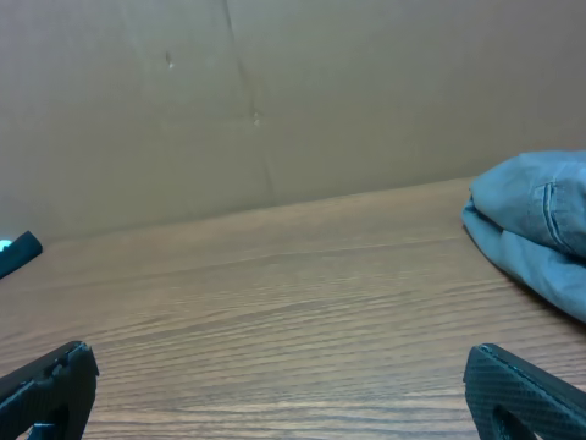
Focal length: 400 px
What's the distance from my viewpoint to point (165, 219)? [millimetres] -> 685 mm
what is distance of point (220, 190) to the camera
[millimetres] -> 657 mm
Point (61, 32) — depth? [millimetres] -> 556 mm
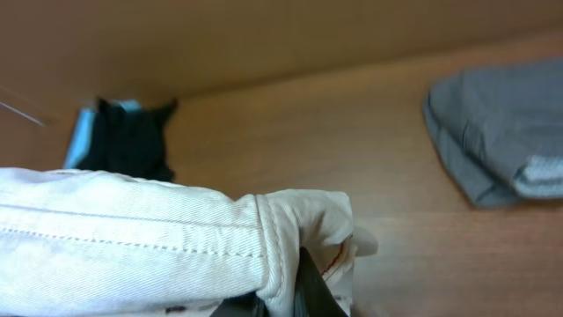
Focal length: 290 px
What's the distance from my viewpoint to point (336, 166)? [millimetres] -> 609 mm
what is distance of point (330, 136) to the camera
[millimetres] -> 644 mm
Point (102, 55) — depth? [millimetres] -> 685 mm
